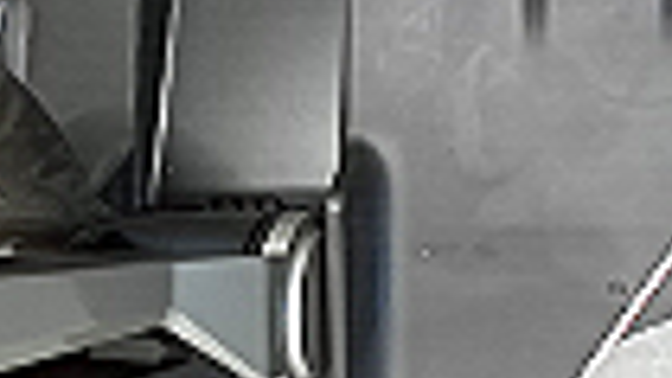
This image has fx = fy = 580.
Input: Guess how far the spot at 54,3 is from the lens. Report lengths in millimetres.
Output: 532 millimetres, roughly.
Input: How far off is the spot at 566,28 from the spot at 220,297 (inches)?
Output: It comes to 10.8 inches.
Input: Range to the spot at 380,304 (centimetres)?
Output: 38.5 centimetres from the camera.
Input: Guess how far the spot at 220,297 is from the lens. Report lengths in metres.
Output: Its depth is about 0.295 metres.
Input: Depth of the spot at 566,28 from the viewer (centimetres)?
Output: I'd estimate 37.7 centimetres.
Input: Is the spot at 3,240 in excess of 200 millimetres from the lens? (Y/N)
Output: Y.
